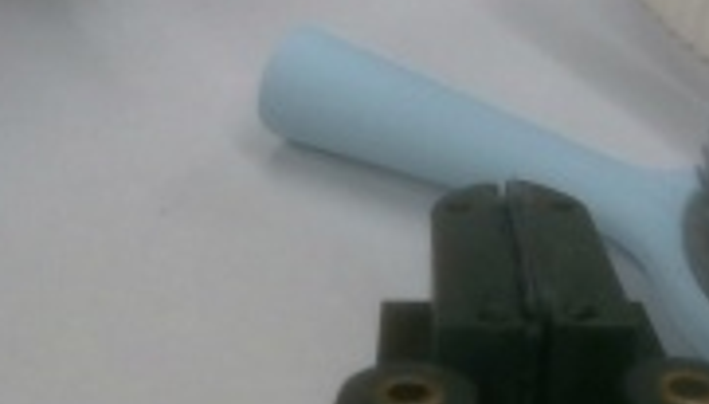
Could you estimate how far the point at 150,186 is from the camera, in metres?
about 0.233 metres
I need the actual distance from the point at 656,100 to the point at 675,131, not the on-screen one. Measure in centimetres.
about 1.5 centimetres
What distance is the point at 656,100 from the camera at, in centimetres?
about 24.7 centimetres
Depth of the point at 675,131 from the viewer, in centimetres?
about 23.7 centimetres
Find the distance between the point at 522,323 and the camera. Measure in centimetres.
about 7.6 centimetres
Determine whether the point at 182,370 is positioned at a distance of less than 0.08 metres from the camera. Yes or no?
no
